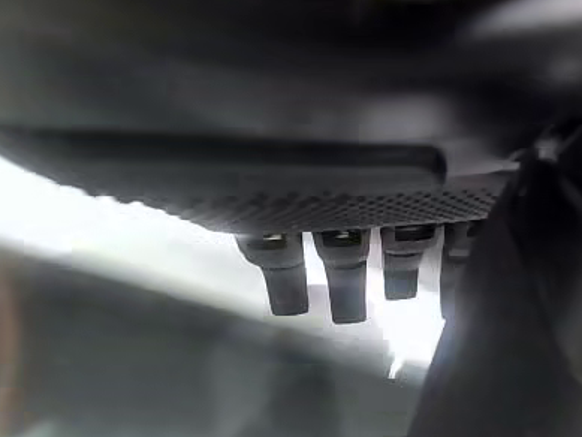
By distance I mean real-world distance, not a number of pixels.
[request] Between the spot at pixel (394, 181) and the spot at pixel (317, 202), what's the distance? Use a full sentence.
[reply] The Euclidean distance from the spot at pixel (394, 181) to the spot at pixel (317, 202) measures 1.8 cm.
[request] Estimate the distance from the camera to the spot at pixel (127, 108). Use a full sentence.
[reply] The spot at pixel (127, 108) lies at roughly 6.1 cm from the camera.
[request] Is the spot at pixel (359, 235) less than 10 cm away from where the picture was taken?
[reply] No.
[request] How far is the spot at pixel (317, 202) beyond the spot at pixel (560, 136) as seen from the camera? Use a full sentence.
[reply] Taking the spot at pixel (560, 136) as the reference, the spot at pixel (317, 202) is farther away by 2.4 cm.
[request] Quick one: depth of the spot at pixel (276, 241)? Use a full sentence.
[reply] The distance between the lens and the spot at pixel (276, 241) is 13.7 cm.
